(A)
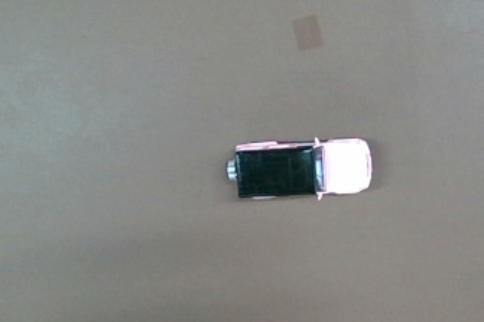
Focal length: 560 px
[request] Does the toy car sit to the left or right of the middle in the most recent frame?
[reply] right
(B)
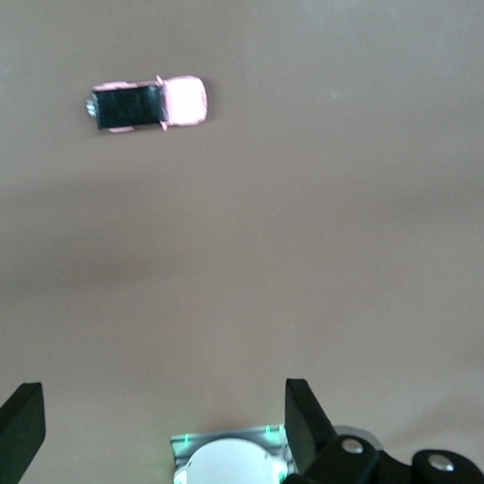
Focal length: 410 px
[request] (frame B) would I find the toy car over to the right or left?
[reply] left
